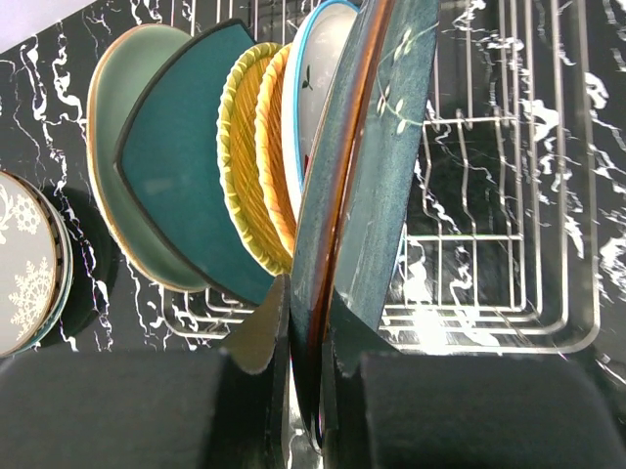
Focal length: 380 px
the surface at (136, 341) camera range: 42 centimeters
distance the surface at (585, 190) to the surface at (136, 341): 48 centimeters
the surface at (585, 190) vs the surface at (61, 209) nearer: The surface at (585, 190)
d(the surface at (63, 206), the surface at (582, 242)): 56 centimeters
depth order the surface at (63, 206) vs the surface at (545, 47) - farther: The surface at (63, 206)
